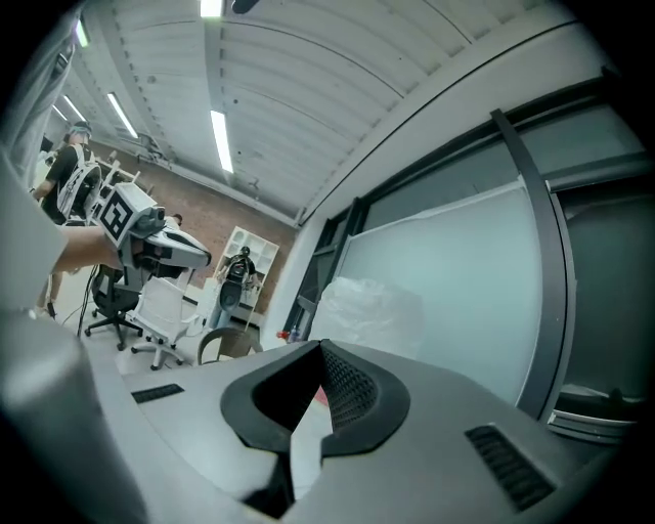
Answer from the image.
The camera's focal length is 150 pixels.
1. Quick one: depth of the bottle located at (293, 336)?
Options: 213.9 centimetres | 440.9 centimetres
213.9 centimetres
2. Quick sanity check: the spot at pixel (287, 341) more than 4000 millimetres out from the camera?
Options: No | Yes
No
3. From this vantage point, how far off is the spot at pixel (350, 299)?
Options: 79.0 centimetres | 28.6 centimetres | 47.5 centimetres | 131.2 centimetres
28.6 centimetres
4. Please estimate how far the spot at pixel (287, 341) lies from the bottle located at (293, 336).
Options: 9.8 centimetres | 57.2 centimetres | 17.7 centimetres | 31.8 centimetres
17.7 centimetres
